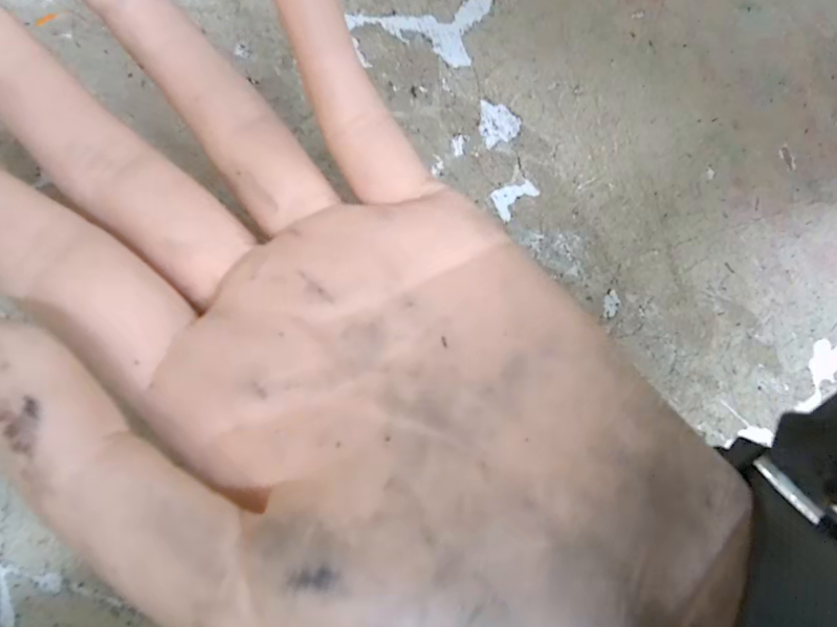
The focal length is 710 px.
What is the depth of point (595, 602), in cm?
10.9
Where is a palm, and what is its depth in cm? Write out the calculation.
Location: (436, 501)
Edge pixels: (55, 530), (464, 199)
Apparent size = sqrt((464 - 55)**2 + (530 - 199)**2) = 526 px
Actual size ~ 8.4 cm
Depth = focal length * actual size / apparent size = 710 * 8.4 / 526 = 11.3 cm
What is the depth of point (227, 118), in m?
0.137
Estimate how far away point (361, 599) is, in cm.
9.7
